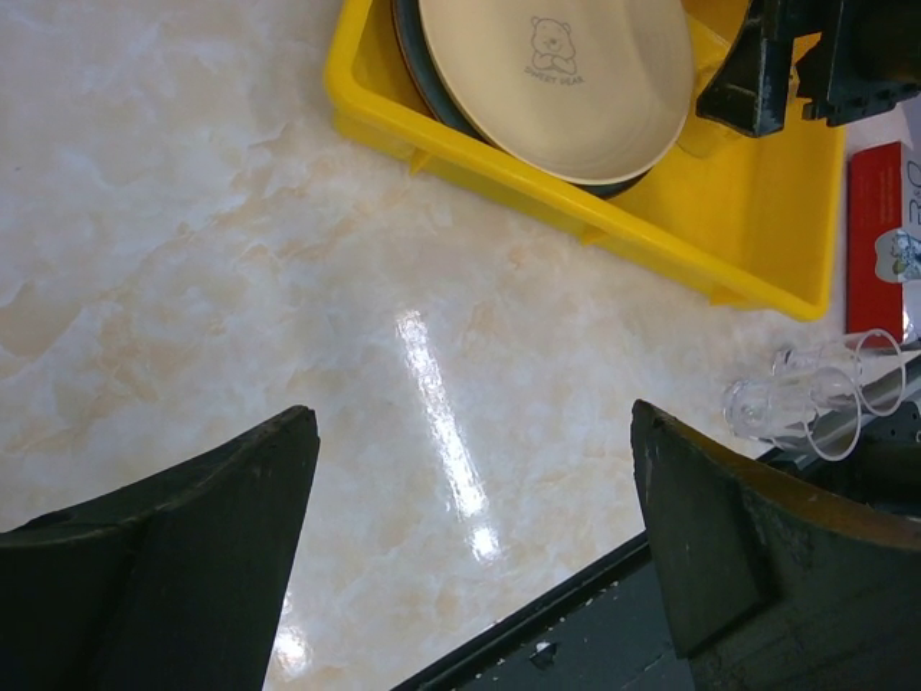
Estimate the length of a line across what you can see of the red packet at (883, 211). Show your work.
Physical size ≈ 16.9 cm
Opposite edges: (883, 146), (883, 328)
Apparent size = 328 − 146 = 182 px
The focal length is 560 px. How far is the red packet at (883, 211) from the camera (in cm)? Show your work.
Depth = focal length × physical size ÷ apparent size = 560 × 16.9 ÷ 182 = 52.0 cm
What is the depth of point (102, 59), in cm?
27.1
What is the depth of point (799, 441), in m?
0.47
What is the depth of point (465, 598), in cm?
33.2
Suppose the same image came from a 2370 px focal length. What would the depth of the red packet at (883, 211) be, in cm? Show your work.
Depth = focal length × physical size ÷ apparent size = 2370 × 16.9 ÷ 182 = 220.1 cm
